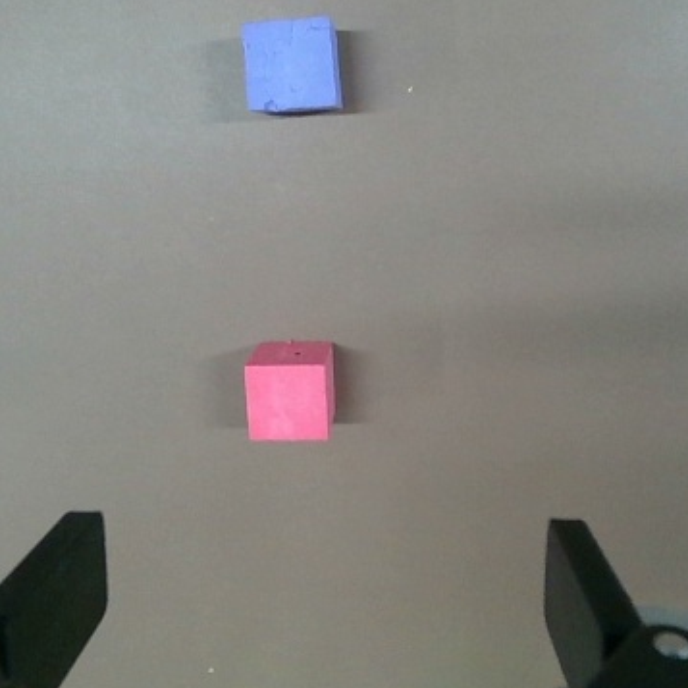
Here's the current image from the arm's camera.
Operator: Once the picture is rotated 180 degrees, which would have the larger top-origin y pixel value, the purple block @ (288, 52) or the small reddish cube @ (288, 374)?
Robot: the purple block
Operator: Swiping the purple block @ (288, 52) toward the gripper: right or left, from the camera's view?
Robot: right
